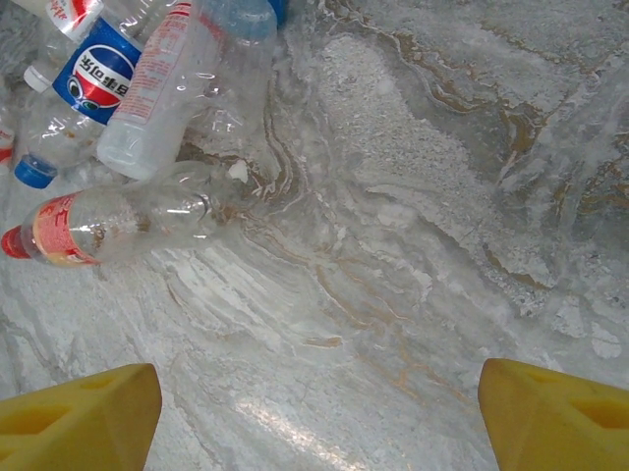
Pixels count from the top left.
- Measuring the red cap located at (12,239)'s sideways offset from the gripper along the camera's right-to-left axis, is it negative or positive?
[1] negative [2] positive
- [2] positive
- If the image were rotated a full 360 degrees, which side would the red cap located at (12,239) be on, left or right?
[1] right [2] left
- [2] left
